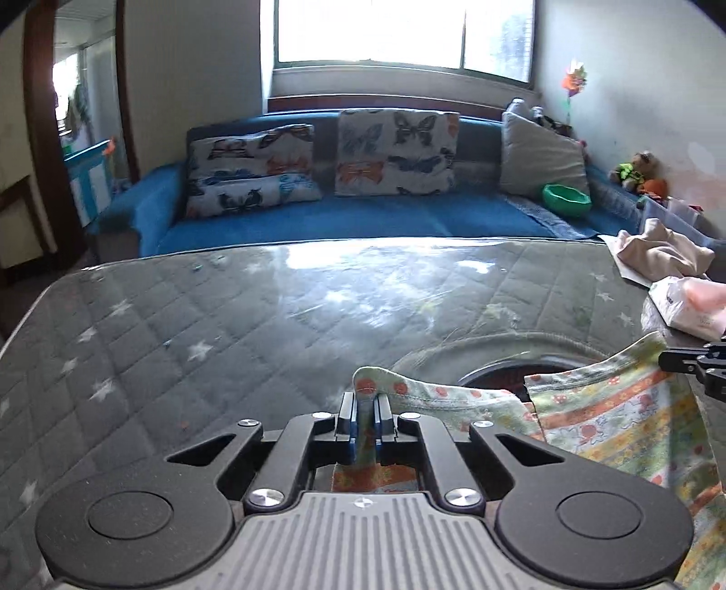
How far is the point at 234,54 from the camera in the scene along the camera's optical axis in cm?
122.3

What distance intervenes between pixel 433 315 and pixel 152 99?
191.7 cm

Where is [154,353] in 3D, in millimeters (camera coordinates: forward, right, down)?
(259, -189, 31)

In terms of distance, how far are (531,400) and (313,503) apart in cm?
21.7

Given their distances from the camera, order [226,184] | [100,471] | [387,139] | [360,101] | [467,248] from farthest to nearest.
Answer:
[360,101] > [387,139] > [226,184] > [467,248] > [100,471]

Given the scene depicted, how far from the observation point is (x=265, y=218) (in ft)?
4.065

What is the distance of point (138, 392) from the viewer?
0.224m

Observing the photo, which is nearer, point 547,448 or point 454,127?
point 547,448

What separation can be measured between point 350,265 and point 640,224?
175.5 cm

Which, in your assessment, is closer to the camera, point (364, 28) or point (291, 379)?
point (291, 379)

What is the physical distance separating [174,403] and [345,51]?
2.562 meters

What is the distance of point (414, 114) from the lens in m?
1.405

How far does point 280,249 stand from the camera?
1.301ft

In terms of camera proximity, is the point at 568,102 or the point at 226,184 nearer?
the point at 226,184

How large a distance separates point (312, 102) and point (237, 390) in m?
1.910

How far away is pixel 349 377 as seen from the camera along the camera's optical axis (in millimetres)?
250

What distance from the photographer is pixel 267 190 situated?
132.4 cm

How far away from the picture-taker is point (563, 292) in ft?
1.146

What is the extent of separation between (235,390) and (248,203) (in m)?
1.256

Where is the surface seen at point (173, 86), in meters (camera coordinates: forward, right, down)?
(1.235, -1.009, -1.219)

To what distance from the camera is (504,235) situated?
121.3cm

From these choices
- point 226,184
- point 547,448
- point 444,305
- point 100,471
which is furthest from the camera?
point 226,184

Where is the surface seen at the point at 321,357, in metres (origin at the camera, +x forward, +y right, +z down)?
(0.266, -0.035, 0.030)
